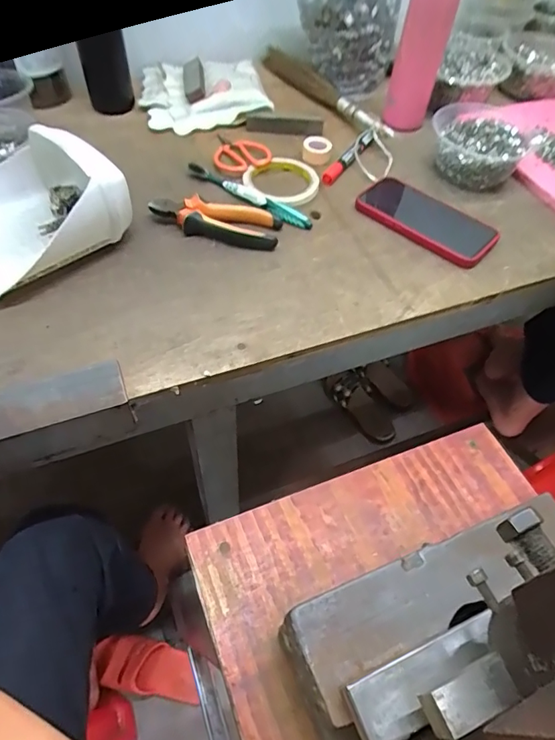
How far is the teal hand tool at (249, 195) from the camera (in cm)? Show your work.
Edge pixels: (187, 169), (311, 226)
Actual size parallel to the image plane ≈ 17.2 cm
Size in the image = √((311 - 187)² + (226 - 169)²) = 136 px
Focal length ≈ 480 px
Depth = focal length · actual size / size in the image = 480 · 17.2 / 136 = 60.7 cm
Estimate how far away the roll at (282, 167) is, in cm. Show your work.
Edge pixels: (246, 168), (318, 190)
Actual size parallel to the image plane ≈ 9.7 cm
Size in the image = √((318 - 246)² + (190 - 168)²) = 75 px
Depth = focal length · actual size / size in the image = 480 · 9.7 / 75 = 62.1 cm
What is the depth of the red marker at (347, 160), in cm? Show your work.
Edge pixels: (373, 131), (323, 182)
Actual size parallel to the image plane ≈ 9.8 cm
Size in the image = √((373 - 323)² + (182 - 131)²) = 71 px
Depth = focal length · actual size / size in the image = 480 · 9.8 / 71 = 66.3 cm
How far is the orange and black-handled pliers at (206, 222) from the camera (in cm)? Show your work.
Edge pixels: (148, 203), (277, 230)
Actual size parallel to the image plane ≈ 15.4 cm
Size in the image = √((277 - 148)² + (230 - 203)²) = 132 px
Depth = focal length · actual size / size in the image = 480 · 15.4 / 132 = 56.0 cm
